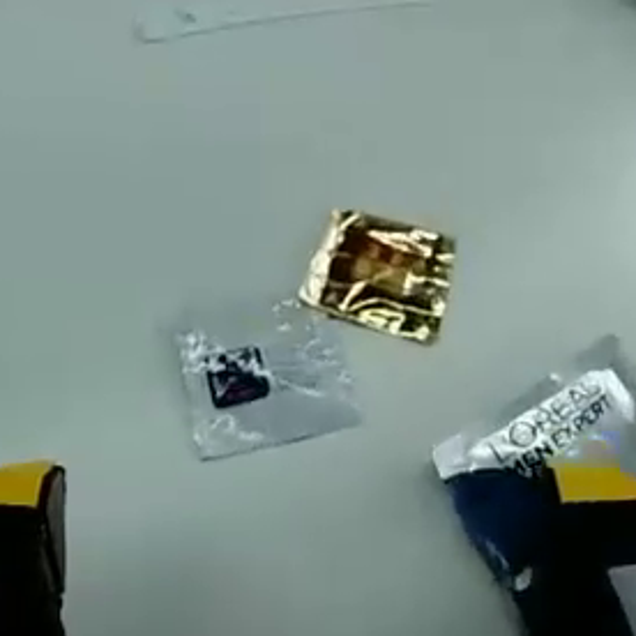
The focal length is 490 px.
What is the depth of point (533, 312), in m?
0.212
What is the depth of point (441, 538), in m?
0.148
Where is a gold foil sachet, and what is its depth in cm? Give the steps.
Location: (376, 270)
Edges: (314, 256), (447, 292)
Apparent span = sqrt((447 - 314)^2 + (292 - 256)^2) = 138 px
Real span: about 6.4 cm
Distance from the camera = focal length * real span / apparent span = 490 * 6.4 / 138 = 22.7 cm
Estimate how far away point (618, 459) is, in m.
0.161
